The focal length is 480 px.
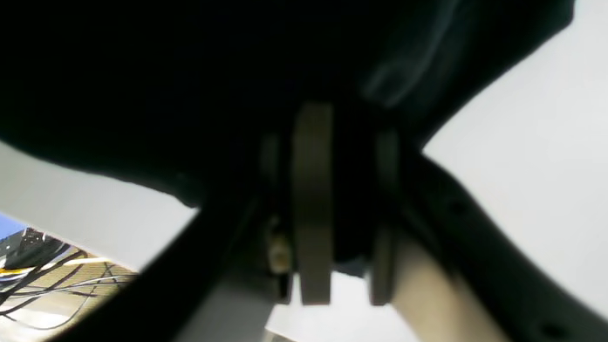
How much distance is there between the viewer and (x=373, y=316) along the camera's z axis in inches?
6.94

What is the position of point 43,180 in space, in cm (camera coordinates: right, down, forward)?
(-9.4, 0.3, 18.3)

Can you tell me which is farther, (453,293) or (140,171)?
(140,171)

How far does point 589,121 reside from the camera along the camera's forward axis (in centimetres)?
14.3

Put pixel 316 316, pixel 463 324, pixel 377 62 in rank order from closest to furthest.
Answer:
1. pixel 463 324
2. pixel 377 62
3. pixel 316 316

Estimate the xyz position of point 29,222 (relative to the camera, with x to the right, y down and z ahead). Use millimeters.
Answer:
(-103, 19, 190)

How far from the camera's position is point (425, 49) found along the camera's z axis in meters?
0.127

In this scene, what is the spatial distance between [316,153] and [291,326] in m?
0.114

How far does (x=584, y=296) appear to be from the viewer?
6.31 inches

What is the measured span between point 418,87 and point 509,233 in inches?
2.56

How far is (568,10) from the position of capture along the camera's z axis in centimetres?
13.0

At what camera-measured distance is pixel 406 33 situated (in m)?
0.126

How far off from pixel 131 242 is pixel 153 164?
1.95 inches

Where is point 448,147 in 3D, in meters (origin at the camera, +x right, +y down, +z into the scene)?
(0.048, -0.008, 0.153)

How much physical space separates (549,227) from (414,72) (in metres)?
0.075

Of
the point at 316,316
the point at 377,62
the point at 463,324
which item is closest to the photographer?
the point at 463,324

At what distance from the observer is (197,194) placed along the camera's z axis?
0.148 m

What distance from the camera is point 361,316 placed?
0.582ft

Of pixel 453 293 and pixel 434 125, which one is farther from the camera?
pixel 434 125

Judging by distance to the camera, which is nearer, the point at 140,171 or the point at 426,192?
the point at 426,192

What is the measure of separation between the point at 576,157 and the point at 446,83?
0.054 m

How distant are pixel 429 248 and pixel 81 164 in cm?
12.6

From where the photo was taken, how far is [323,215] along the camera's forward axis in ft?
0.302
